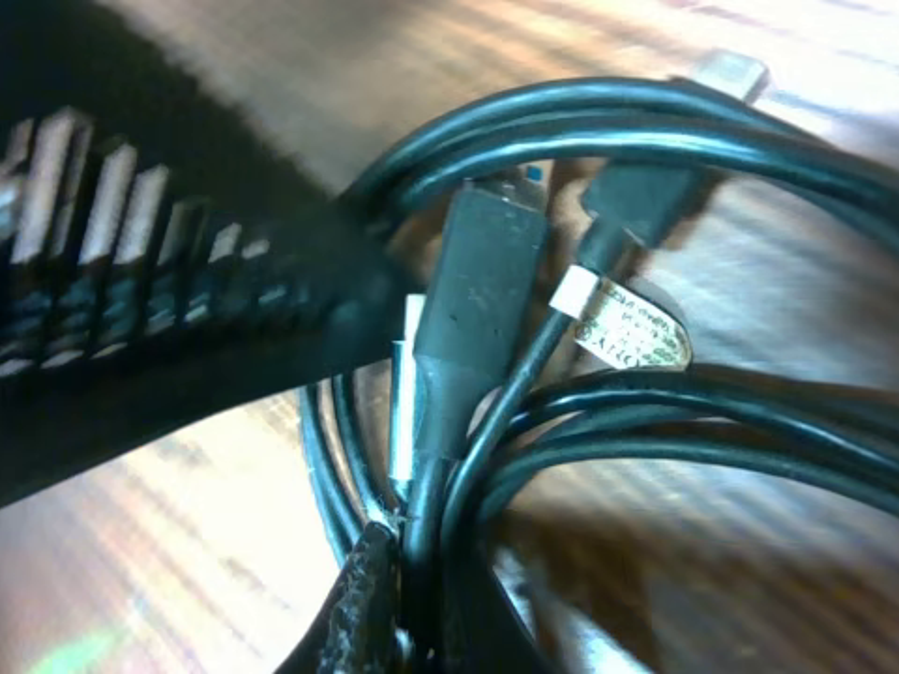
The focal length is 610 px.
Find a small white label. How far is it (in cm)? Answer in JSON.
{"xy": [626, 330], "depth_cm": 8.4}
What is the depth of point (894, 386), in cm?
7.1
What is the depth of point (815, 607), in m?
0.076
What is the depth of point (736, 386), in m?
0.078
